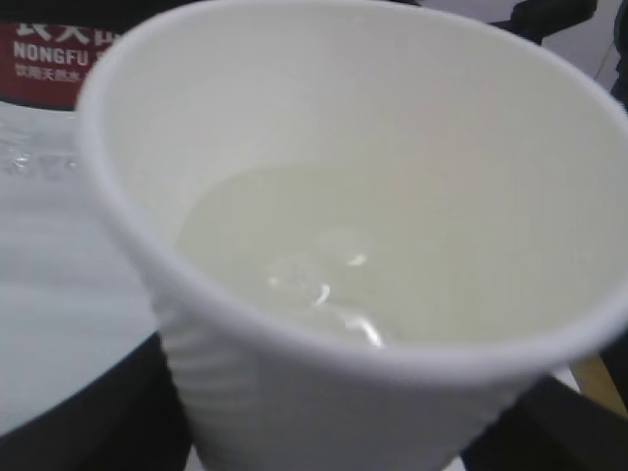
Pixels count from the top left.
Tell me the distance from the viewpoint to the point at 13,114. Roughly is fine.
38 cm.
Which one is farther, camera-wise: the point at 46,310 or the point at 90,241?
The point at 90,241.
Which sits closer to the camera, the point at 48,151 or the point at 94,363, in this frame?
The point at 94,363.
